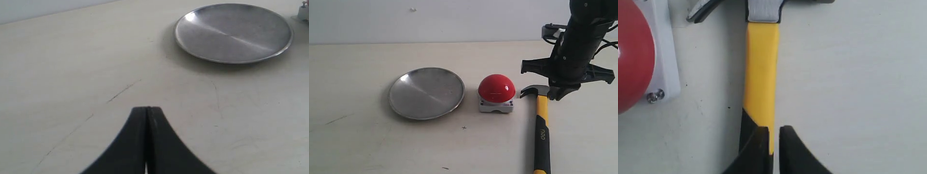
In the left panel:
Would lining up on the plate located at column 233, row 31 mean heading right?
Yes.

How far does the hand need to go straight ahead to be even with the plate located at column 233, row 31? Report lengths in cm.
35.6

